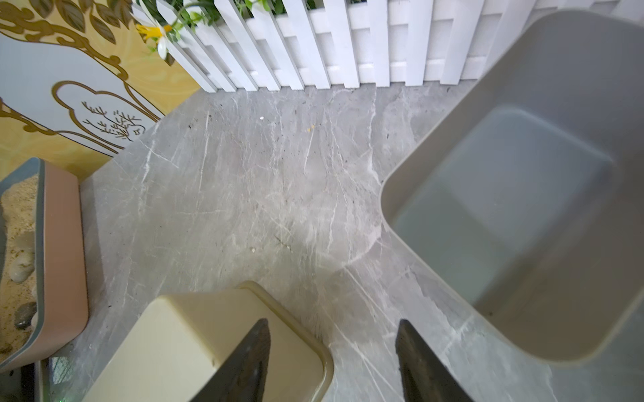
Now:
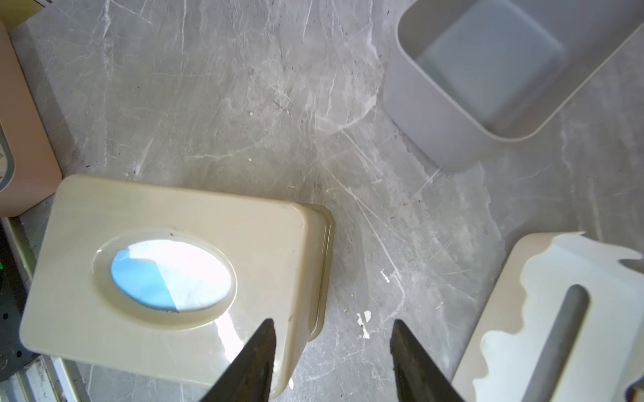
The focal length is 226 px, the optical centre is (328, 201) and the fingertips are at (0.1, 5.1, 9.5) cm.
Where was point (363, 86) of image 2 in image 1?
[366, 215]
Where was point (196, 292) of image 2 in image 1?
out of view
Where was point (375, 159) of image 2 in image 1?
[384, 305]
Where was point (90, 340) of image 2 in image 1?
out of view
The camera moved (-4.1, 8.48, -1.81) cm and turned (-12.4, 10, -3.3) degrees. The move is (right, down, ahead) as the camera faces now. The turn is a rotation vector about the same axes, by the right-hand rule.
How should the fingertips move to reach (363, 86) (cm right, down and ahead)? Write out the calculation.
Match in image 1: (366, 215)
Lens distortion: small, but non-square pixels can throw off triangulation
Depth ≈ 25.4 cm
Right of the camera ≈ 4.0 cm
Down from the camera ≈ -12.1 cm
Offset = (right, down, depth) - fingertips = (4.0, -12.1, 25.4) - (0.1, 5.1, 9.5) = (3.9, -17.2, 15.9) cm
Between the fingers? no
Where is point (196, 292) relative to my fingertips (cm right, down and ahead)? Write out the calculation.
Match in image 1: out of view, so can't triangulate
Depth ≈ 14.8 cm
Right of the camera ≈ -8.7 cm
Down from the camera ≈ 5.6 cm
Offset = (right, down, depth) - fingertips = (-8.7, 5.6, 14.8) - (0.1, 5.1, 9.5) = (-8.8, 0.5, 5.3) cm
Between the fingers? no
